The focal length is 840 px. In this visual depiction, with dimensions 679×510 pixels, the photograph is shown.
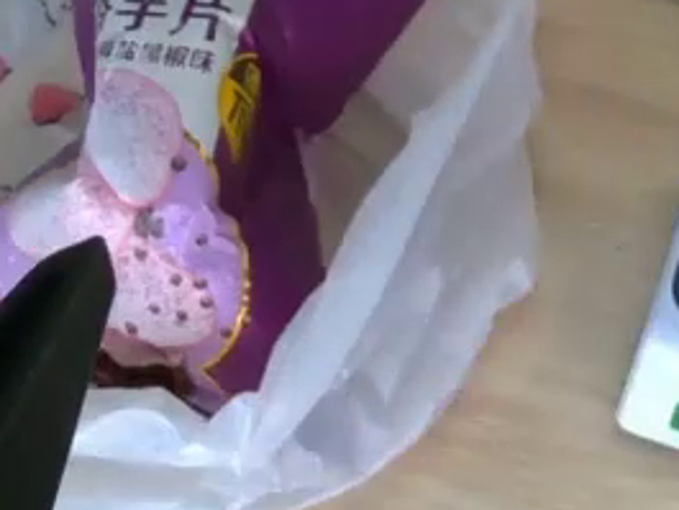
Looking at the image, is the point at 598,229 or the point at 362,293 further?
the point at 598,229

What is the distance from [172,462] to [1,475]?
144 millimetres

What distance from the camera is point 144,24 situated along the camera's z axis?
9.83 inches

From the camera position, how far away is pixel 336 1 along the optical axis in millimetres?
288

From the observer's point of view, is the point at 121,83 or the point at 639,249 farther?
the point at 639,249

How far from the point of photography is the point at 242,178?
0.836ft

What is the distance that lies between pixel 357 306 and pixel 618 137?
0.165 meters

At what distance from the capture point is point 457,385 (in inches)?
11.39

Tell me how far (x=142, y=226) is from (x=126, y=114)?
32 millimetres

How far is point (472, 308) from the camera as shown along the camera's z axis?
28.4cm

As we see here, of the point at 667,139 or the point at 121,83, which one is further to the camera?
the point at 667,139

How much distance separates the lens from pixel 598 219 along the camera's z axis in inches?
12.75

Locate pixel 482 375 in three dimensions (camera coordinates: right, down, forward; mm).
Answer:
(51, 43, 297)

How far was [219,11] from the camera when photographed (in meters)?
0.247

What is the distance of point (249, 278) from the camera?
0.246 m

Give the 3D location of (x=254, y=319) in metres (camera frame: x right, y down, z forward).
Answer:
(-0.025, 0.019, 0.248)

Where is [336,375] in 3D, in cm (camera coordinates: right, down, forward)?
(-0.1, 3.4, 23.4)

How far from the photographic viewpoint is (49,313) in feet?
0.342

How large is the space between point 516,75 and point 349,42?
0.060 meters

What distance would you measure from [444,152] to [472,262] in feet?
0.136

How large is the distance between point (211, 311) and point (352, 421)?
0.175 ft
